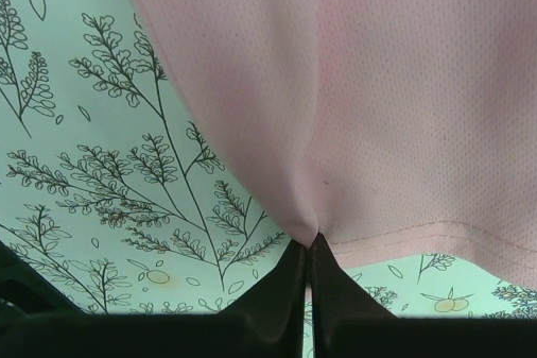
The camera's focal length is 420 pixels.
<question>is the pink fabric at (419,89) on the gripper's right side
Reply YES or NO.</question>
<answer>YES</answer>
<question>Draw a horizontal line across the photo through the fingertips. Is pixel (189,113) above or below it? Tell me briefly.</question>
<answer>In the photo, pixel (189,113) is above the fingertips.</answer>
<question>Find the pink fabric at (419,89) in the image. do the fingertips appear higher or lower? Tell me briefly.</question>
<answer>In the image, the fingertips appear lower than the pink fabric at (419,89).</answer>
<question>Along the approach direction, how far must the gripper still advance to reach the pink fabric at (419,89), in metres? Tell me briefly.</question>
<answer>The approach-axis offset between the TCP and the pink fabric at (419,89) is 0.008 m.</answer>
